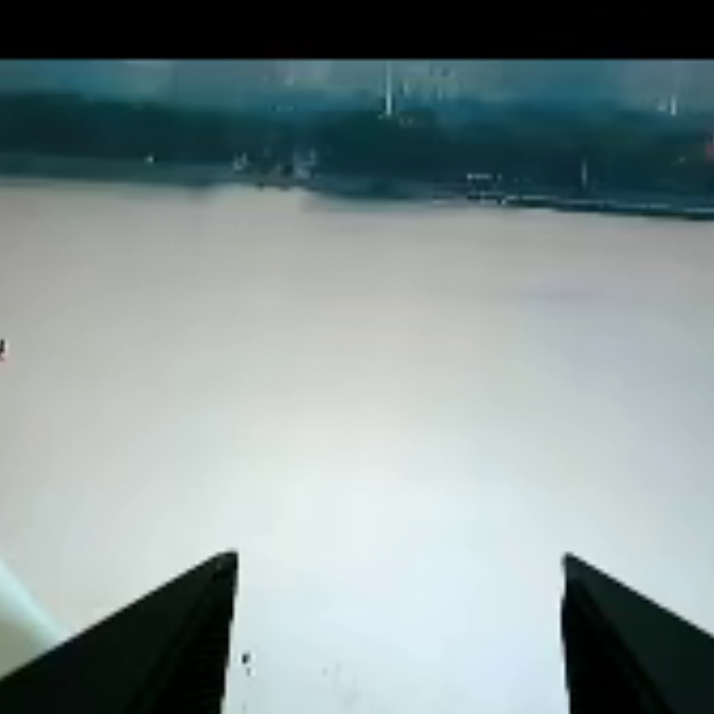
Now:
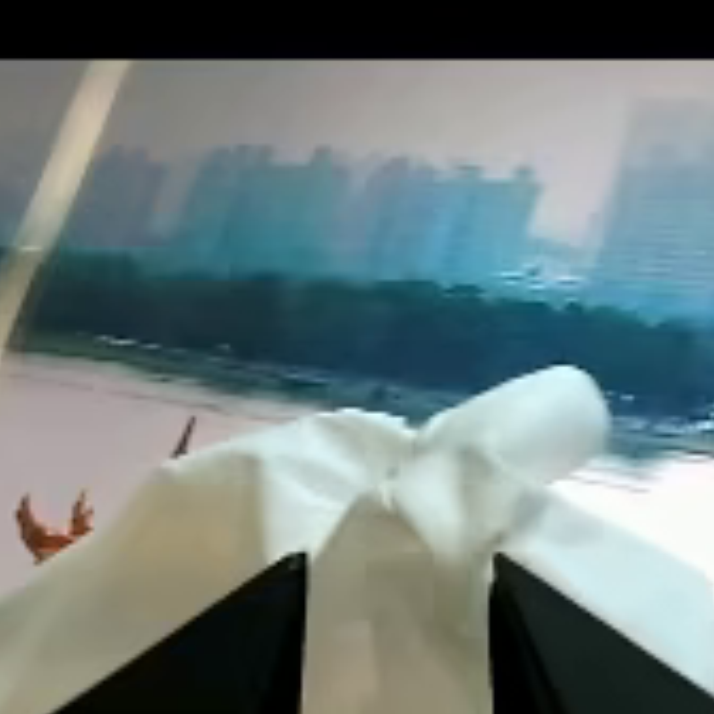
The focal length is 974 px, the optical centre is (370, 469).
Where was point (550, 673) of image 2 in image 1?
on the gripper
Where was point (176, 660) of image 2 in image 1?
on the gripper
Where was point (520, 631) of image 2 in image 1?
on the gripper
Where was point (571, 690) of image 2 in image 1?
on the gripper
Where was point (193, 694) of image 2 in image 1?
on the gripper
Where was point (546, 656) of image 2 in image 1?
on the gripper
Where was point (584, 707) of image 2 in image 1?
on the gripper
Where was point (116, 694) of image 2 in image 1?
on the gripper
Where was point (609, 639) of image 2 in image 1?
on the gripper
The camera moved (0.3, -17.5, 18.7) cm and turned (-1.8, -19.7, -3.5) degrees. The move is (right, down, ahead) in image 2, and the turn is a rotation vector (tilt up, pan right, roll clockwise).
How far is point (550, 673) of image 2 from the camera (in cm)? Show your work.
In image 1: it moves with the camera, so can't triangulate
Estimated depth ≈ 12.2 cm
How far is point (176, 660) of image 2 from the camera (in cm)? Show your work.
In image 1: it moves with the camera, so can't triangulate
Estimated depth ≈ 12.2 cm
